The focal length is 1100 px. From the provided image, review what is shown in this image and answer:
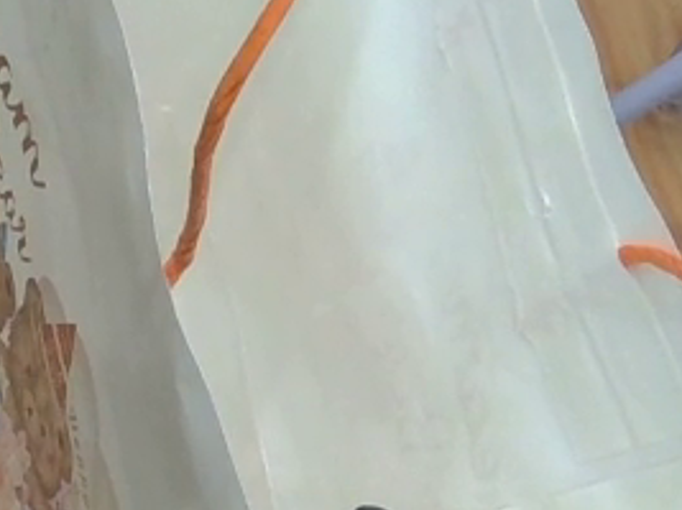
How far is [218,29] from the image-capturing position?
378 mm

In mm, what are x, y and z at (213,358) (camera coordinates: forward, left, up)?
(454, 52, -42)

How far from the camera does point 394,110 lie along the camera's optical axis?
32.2cm

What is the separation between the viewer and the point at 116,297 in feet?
0.736

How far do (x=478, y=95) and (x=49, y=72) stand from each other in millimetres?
106

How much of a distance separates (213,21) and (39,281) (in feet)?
0.419

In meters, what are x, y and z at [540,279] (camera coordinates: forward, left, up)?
(0.277, -0.044, -0.007)

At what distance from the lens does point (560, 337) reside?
27.5cm

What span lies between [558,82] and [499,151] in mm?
26

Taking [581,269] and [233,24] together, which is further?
[233,24]

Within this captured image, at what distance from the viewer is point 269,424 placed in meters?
0.417

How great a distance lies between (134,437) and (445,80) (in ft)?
0.424

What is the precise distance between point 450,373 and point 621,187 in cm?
8.1

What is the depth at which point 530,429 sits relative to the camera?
28.9 centimetres

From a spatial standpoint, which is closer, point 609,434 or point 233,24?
point 609,434

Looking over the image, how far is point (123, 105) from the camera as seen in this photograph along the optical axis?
0.208 metres

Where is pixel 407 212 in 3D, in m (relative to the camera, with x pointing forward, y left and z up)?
(0.323, -0.017, 0.011)

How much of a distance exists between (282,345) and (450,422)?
3.85 inches

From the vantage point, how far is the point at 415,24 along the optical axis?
1.020 feet

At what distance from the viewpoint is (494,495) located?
0.305 m
